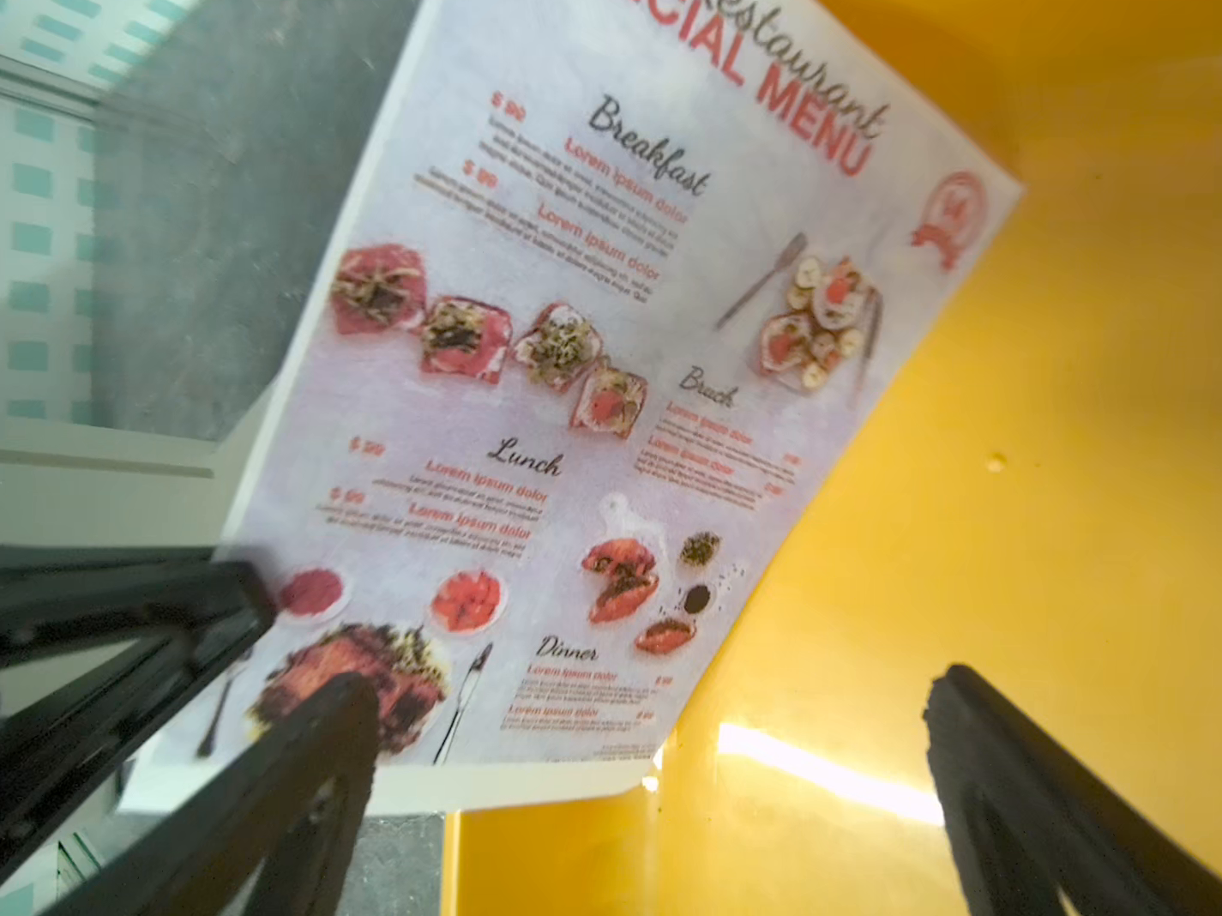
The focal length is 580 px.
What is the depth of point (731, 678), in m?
0.195
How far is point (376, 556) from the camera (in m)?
0.133
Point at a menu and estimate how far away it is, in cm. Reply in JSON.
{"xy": [666, 225], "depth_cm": 13.5}
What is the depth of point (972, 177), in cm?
14.9
